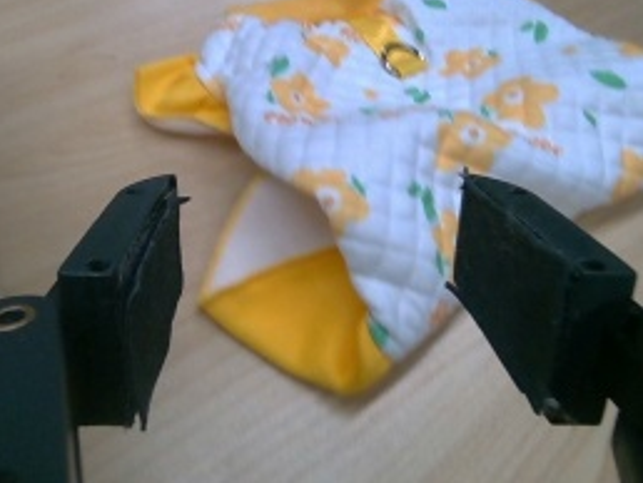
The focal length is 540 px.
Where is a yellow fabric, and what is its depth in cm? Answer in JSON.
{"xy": [292, 312], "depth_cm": 19.7}
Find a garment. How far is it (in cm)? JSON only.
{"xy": [387, 80], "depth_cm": 25.5}
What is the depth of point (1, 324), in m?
0.067
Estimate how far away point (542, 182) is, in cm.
20.1
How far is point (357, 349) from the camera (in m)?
0.179
